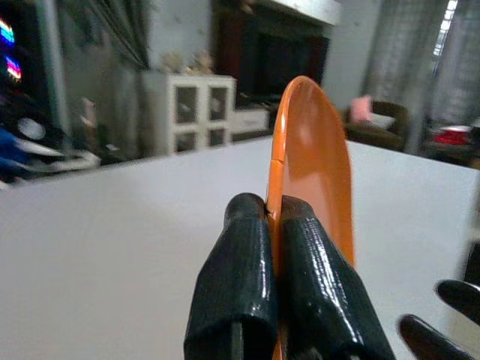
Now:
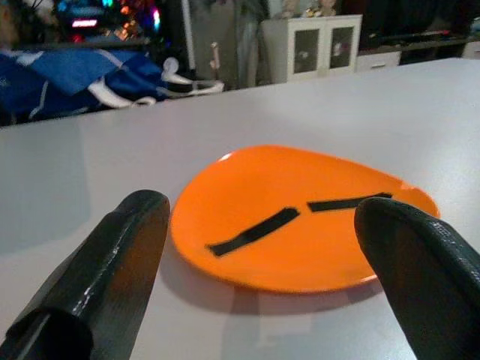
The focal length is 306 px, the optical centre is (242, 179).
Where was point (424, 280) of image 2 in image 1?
on the gripper
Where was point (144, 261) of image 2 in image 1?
on the gripper
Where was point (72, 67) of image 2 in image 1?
out of view
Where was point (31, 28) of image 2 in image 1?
out of view
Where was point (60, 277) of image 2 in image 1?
on the gripper
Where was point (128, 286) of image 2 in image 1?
on the gripper
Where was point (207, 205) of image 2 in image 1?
out of view
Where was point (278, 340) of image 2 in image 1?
out of view
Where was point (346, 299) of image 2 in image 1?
out of view
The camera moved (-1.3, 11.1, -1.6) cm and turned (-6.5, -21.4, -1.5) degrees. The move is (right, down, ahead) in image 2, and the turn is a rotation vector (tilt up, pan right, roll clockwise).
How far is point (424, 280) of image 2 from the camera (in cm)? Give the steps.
Match in image 1: it moves with the camera, so can't triangulate
Depth ≈ 7.2 cm
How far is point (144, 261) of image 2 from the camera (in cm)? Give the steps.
Match in image 1: it moves with the camera, so can't triangulate
Depth ≈ 8.0 cm
